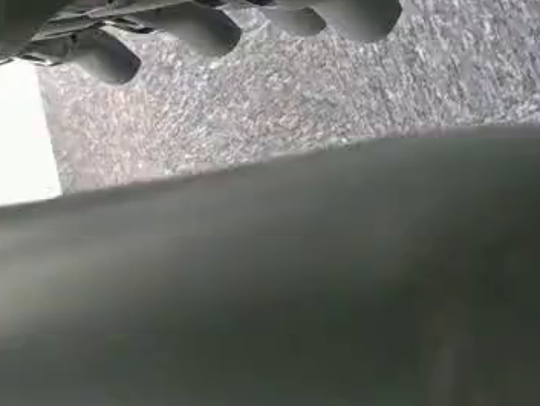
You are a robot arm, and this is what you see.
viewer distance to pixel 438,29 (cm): 61.0
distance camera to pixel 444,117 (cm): 61.5
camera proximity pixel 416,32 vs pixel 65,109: pixel 416,32
